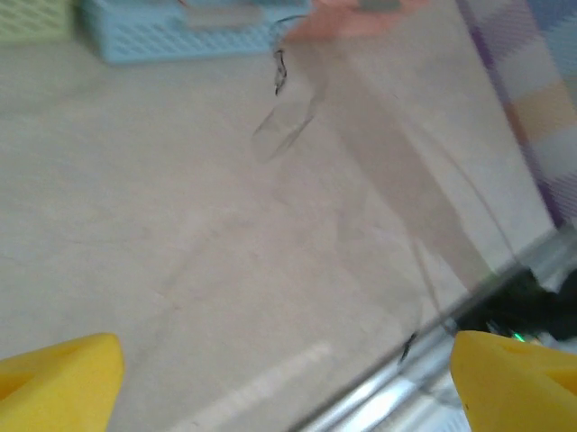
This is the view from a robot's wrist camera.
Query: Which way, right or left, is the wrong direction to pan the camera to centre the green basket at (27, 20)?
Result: Right.
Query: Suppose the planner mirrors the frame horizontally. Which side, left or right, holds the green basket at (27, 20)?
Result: Right.
